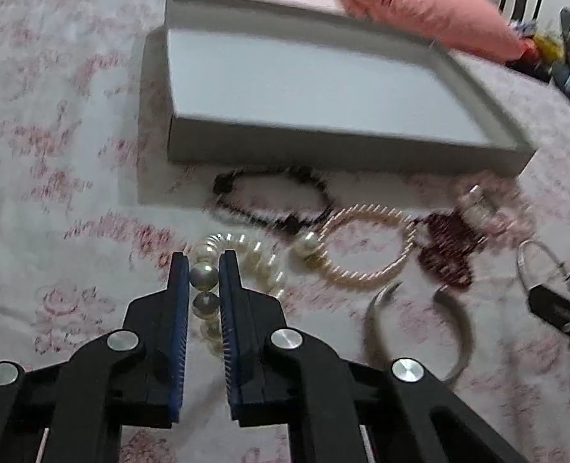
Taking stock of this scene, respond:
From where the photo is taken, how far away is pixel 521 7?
6.732 ft

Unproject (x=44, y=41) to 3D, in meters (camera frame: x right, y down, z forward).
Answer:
(-0.200, -0.158, 0.257)

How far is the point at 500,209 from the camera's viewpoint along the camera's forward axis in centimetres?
29.2

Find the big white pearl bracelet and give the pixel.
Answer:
(256, 261)

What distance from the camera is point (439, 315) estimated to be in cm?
21.0

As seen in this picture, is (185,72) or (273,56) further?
(273,56)

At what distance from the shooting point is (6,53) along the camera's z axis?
0.772ft

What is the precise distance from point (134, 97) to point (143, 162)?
65 mm

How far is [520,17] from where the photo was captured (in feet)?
6.913

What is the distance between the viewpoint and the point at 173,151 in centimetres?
21.1

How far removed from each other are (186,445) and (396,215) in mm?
179

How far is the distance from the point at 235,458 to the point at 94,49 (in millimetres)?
304

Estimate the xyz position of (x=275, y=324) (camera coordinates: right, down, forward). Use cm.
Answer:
(-0.2, 2.1, 8.8)

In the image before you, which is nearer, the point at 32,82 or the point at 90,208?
the point at 90,208

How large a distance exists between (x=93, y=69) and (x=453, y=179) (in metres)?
0.296

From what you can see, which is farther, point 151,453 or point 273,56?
point 273,56

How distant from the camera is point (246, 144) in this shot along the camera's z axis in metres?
0.218

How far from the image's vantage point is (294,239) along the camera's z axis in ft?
0.697
